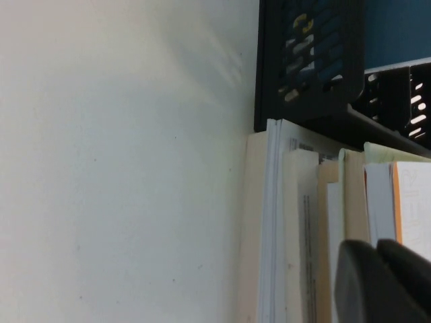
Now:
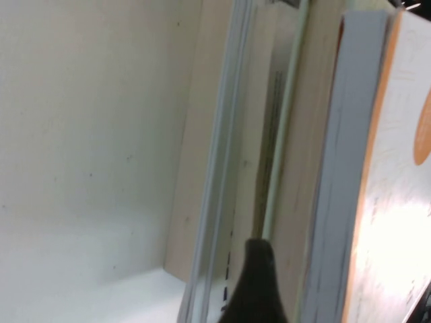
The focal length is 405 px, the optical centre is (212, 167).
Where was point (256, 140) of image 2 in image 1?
[295, 247]
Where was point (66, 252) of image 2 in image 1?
out of view
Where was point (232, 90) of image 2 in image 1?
[272, 211]
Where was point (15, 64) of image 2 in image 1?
[127, 207]
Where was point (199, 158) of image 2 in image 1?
[253, 266]
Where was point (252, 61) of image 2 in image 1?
[284, 189]
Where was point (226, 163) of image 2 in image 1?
[274, 267]
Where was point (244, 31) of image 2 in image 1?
[276, 169]
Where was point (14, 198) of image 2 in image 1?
[124, 298]
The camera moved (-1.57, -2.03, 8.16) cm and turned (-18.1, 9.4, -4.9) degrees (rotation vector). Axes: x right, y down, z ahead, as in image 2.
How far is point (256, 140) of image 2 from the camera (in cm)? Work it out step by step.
Same point in image 1: (295, 247)
Lens distortion: small
Corrected for the turn = (295, 247) rotated by (18.1, -9.4, 4.9) degrees = (225, 121)
Disparity in x = 225 - 256 = -31 px
Pixels from centre = 225 - 212 = 13 px
Depth = (focal length × move right - pixels from centre × move ahead) / disparity = (405 × (-1.57) - 13 × 8.16) / (-31) = (-635.85 - 106.08) / (-31) = -741.93 / (-31) = 23.9 cm
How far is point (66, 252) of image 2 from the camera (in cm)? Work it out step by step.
Same point in image 1: out of view, so can't triangulate
Estimated depth ≈ 20.9 cm
